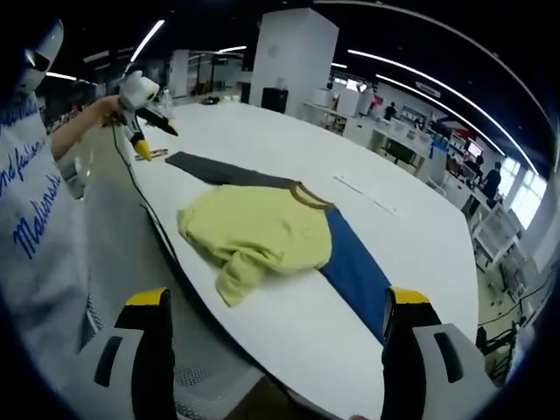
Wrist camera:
camera-to-blue sleeve at [354, 271] distance (centimeters):
34
distance camera to the grey sleeve at [219, 171] (centimeters):
55
true distance the grey sleeve at [219, 171] to the spot at [339, 348] (centimeters):
55
the spot at [227, 67] z distance from camera (centimeters):
468
camera range to the spot at [353, 262] (centimeters):
36
range to the spot at [213, 62] (centimeters):
445
range to the spot at [247, 189] (centimeters):
49
